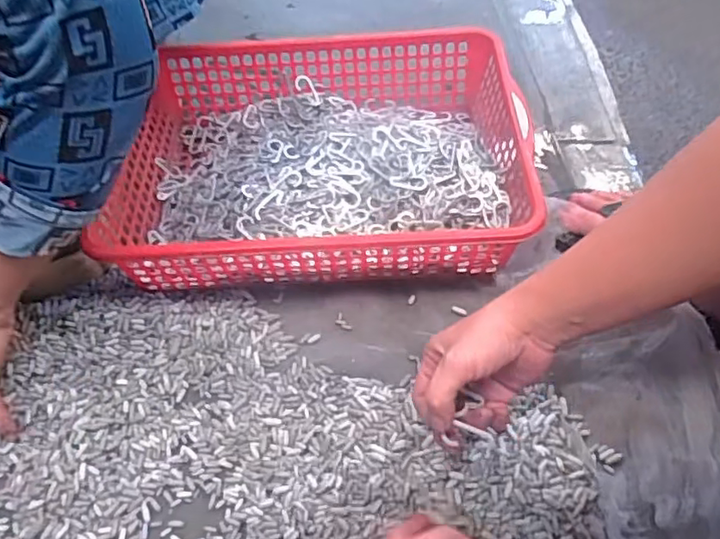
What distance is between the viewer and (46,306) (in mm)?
565

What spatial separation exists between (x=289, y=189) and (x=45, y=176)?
0.247 m

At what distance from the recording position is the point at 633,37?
1052 mm

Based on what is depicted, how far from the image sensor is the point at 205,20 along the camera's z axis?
86.6 cm

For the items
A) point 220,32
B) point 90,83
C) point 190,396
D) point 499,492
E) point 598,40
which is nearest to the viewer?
point 90,83

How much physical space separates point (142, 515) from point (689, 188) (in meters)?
0.455

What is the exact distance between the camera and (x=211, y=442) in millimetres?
520

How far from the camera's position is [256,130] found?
0.708 meters

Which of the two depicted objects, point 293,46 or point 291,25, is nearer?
point 293,46

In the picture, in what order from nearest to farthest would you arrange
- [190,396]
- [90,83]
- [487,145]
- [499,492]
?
[90,83]
[499,492]
[190,396]
[487,145]

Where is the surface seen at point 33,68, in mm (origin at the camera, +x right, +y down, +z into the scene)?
(-192, -118, 365)

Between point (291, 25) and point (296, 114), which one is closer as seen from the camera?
point (296, 114)

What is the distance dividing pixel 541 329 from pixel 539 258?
191 mm

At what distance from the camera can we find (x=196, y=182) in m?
0.675

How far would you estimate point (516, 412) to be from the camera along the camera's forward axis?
19.98 inches

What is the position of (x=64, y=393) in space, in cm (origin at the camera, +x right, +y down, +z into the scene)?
(-25.8, 10.8, 54.1)

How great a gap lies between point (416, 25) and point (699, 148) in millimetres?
645

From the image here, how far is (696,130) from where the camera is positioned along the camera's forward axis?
0.897 metres

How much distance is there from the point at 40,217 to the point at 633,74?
2.979ft

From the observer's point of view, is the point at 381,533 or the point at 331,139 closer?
the point at 381,533

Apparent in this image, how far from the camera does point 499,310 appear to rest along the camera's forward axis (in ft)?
1.349

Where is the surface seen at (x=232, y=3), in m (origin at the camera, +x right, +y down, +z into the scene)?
(-0.181, -0.376, 0.875)

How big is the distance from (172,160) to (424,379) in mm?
420
